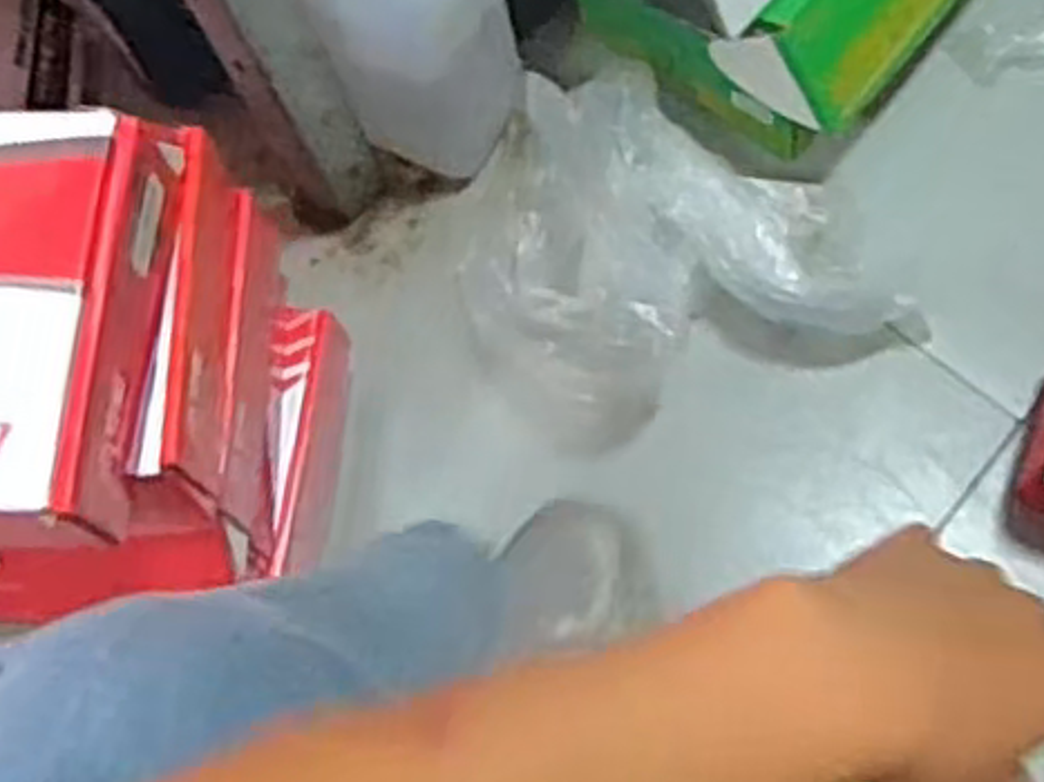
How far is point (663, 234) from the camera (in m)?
0.755
